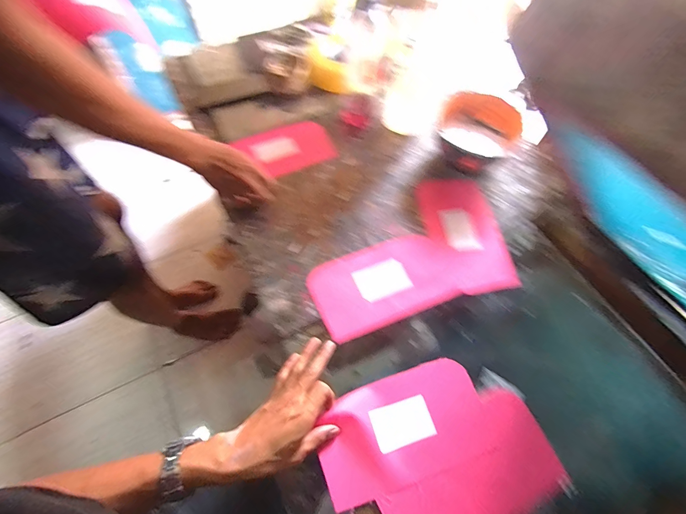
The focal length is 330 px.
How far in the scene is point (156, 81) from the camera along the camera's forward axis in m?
1.404

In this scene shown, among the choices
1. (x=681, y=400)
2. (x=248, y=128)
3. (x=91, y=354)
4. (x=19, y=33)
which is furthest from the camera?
(x=91, y=354)

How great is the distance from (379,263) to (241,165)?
0.273m

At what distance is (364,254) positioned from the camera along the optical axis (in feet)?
1.851

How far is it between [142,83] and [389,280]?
4.785ft

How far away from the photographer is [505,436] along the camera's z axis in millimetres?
434

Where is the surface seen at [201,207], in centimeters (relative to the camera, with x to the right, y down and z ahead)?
(-52.6, -18.4, 121.6)

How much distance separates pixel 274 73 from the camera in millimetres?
732

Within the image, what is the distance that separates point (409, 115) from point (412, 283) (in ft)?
1.247

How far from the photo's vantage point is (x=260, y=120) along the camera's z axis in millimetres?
718

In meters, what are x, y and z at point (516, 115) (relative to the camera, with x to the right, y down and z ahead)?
(0.329, -0.268, 0.623)

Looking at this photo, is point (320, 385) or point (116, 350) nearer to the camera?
point (320, 385)

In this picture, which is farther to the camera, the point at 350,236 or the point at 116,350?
the point at 116,350

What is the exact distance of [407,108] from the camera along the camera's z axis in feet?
2.294

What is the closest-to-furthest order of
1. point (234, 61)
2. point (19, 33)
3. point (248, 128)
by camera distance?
point (19, 33) < point (248, 128) < point (234, 61)

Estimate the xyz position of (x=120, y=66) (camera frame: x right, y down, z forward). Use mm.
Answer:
(-856, -733, 1265)

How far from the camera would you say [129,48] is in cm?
123.6

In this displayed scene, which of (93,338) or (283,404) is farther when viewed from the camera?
(93,338)

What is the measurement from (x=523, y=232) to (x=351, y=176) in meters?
0.332

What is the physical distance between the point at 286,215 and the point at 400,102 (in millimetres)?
361

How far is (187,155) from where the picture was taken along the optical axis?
0.465m

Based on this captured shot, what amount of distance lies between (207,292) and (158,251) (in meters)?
0.272

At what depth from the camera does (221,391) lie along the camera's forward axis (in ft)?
3.397
